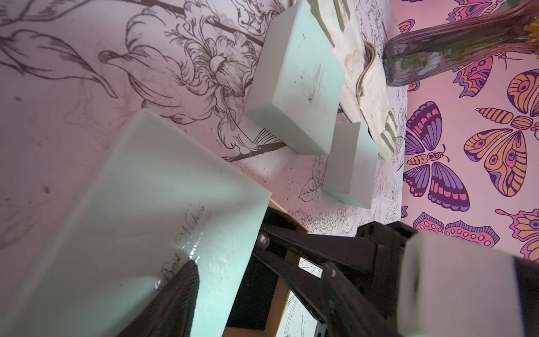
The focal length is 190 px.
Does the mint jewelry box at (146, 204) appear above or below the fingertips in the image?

The mint jewelry box at (146, 204) appears above the fingertips in the image.

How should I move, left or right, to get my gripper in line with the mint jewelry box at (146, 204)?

I'm going with left.

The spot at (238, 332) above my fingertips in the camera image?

No.

